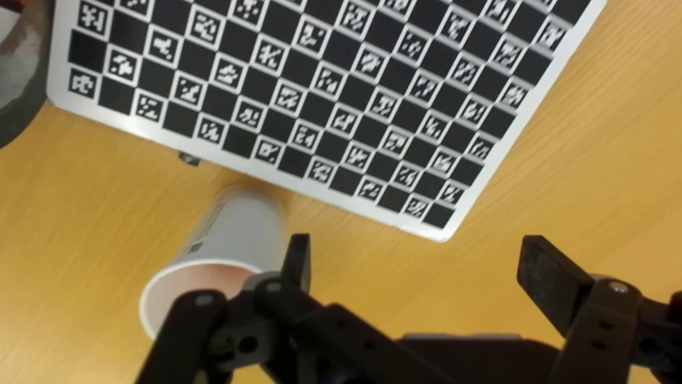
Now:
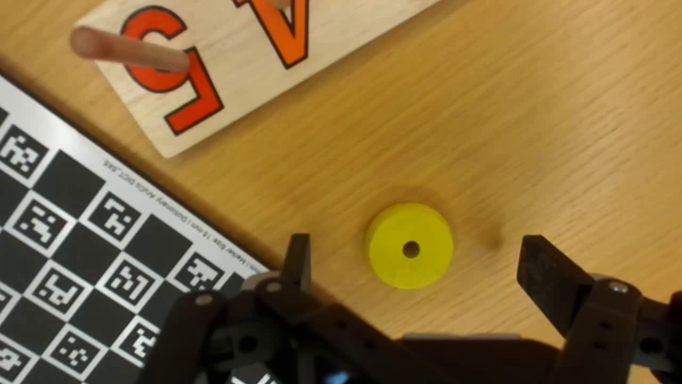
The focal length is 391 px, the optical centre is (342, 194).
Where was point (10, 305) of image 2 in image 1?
[368, 21]
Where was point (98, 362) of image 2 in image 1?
[425, 52]
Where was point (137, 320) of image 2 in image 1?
[449, 12]
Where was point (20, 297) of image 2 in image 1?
[374, 12]
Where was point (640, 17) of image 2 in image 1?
out of view
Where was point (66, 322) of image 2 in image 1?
[403, 25]
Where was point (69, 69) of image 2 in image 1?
out of view
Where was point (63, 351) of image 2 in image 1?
[403, 49]
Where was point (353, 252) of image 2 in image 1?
out of view
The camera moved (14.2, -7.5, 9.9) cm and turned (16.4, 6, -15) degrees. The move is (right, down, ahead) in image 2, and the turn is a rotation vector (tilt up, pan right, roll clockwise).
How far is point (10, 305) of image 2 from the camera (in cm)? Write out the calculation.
Same point in image 1: (368, 21)
Lens distortion: small
Corrected for the turn = (368, 21) rotated by (-16.4, -6, 15) degrees = (353, 148)
Shift in x = 353 − 10 = 343 px
Pixels from centre = 353 − 342 = 11 px
Depth = (focal length × move right − pixels from centre × move ahead) ÷ shift = (391 × 14.2 − 11 × 9.9) ÷ 343 = (5552.2 − 108.9) ÷ 343 = 5443.3 ÷ 343 = 15.9 cm
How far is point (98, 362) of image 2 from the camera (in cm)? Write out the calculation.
Same point in image 1: (425, 52)
Lens distortion: small
Corrected for the turn = (425, 52) rotated by (-16.4, -6, 15) degrees = (397, 189)
Shift in x = 397 − 98 = 299 px
Pixels from centre = 397 − 342 = 55 px
Depth = (focal length × move right − pixels from centre × move ahead) ÷ shift = (391 × 14.2 − 55 × 9.9) ÷ 299 = (5552.2 − 544.5) ÷ 299 = 5007.7 ÷ 299 = 16.7 cm
